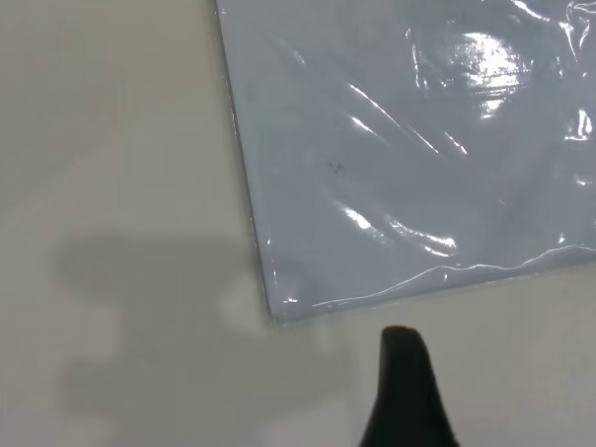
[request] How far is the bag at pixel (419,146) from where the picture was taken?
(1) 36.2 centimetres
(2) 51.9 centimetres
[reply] (1) 36.2 centimetres
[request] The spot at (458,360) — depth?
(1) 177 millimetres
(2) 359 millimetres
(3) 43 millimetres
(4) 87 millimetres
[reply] (2) 359 millimetres
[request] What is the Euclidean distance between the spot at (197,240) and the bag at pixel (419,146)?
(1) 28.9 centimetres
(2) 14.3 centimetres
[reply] (2) 14.3 centimetres
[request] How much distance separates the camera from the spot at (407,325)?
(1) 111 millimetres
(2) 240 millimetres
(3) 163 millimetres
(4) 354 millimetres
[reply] (4) 354 millimetres
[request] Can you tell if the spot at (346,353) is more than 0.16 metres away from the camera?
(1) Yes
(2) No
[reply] (1) Yes
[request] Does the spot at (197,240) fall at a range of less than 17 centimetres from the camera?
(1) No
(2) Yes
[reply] (1) No
